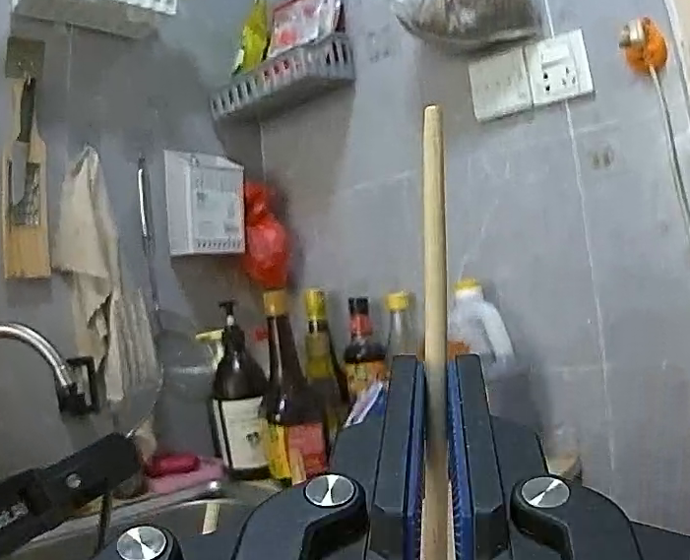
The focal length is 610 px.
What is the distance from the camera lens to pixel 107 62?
0.87 meters

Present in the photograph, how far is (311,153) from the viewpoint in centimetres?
101.7

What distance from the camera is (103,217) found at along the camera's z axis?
0.81 metres

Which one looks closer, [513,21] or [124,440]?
[124,440]

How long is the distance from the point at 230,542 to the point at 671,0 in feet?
2.51

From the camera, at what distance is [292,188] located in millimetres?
1052

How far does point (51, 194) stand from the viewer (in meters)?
0.80

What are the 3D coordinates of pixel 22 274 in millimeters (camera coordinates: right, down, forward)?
(-444, 3, 747)

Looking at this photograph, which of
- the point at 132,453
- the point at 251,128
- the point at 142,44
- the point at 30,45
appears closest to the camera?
the point at 132,453

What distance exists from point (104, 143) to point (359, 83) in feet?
1.37

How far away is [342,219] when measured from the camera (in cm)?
97.3

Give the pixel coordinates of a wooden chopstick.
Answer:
[433, 248]

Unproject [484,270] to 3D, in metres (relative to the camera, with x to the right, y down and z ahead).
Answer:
(0.188, -0.012, 0.803)

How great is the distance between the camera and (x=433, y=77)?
2.753ft

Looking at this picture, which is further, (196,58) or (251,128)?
(251,128)

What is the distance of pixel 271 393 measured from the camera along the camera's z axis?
804 millimetres

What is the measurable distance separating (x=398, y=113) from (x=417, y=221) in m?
0.17

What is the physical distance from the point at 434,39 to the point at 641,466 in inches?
24.51
